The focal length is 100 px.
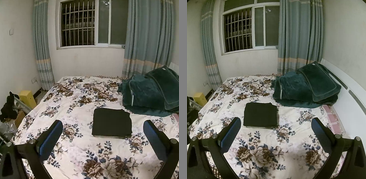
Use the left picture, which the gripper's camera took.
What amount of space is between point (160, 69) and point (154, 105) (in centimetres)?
84.8

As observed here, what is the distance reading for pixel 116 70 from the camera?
238.8cm

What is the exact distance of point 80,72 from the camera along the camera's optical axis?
268.8 centimetres

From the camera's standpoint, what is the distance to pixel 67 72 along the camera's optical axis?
9.227 feet

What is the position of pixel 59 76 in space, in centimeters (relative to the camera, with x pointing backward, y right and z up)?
(-299.0, -97.2, 40.4)

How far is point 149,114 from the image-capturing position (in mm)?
1064

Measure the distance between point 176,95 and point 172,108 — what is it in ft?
0.711

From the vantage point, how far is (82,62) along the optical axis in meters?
2.533

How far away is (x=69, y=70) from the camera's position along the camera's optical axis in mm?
2772

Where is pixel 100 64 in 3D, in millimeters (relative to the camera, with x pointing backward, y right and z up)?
(-2425, 262, 645)

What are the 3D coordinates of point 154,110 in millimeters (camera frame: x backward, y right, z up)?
(-1089, 876, -278)

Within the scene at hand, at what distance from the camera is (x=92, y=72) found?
258.4 centimetres

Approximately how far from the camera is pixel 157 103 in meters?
1.078

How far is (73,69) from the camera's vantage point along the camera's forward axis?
2.718 meters
